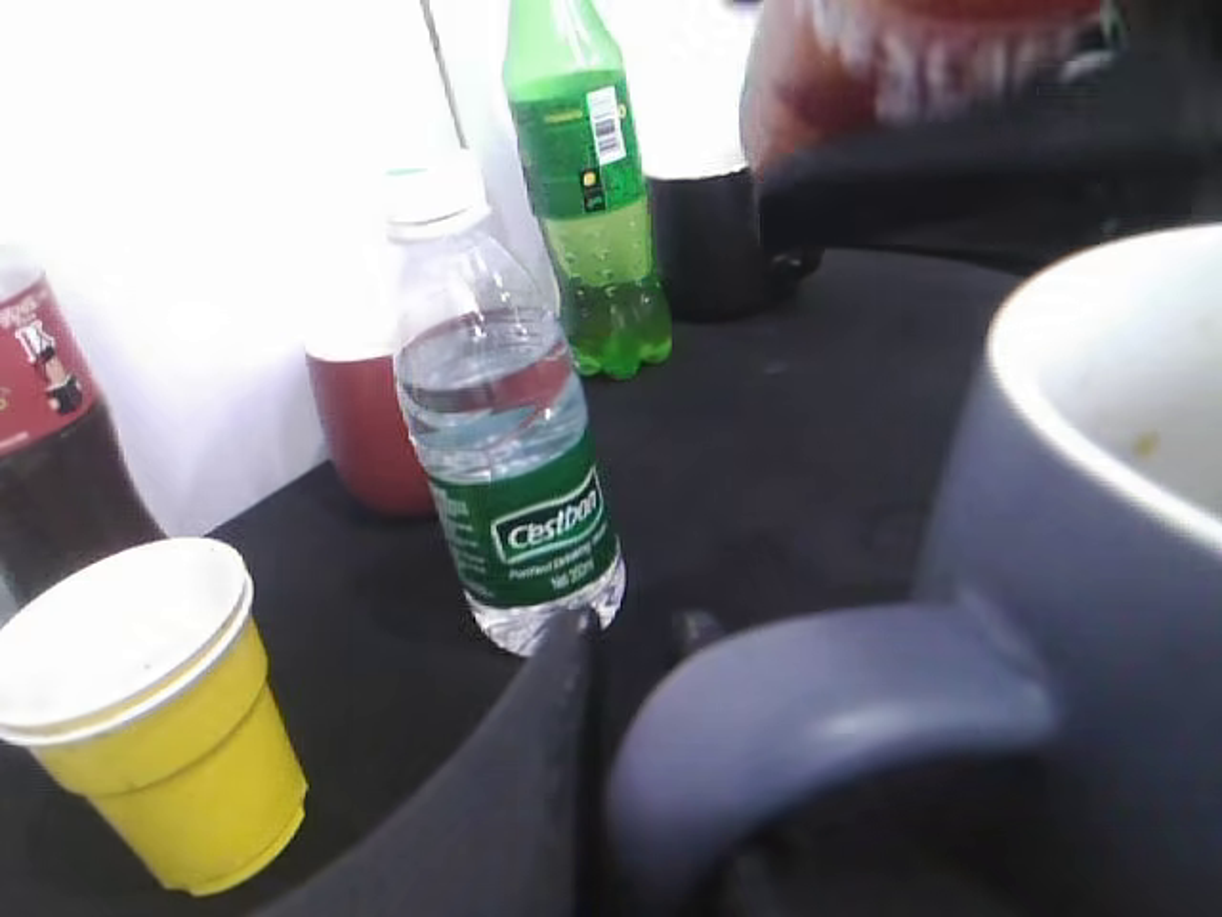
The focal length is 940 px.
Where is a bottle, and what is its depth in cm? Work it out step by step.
Pixel: (566, 86)
Edge pixels: (531, 197), (641, 174)
Span in pixels = √((641 - 531)² + (197 - 174)²) = 112 px
Real span ≈ 5.5 cm
Depth = focal length · real span / span in pixels = 940 · 5.5 / 112 = 46.2 cm
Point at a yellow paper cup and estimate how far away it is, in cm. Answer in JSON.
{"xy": [134, 667], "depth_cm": 24.4}
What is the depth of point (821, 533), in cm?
35.2
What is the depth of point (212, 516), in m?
0.443
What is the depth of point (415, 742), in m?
0.299
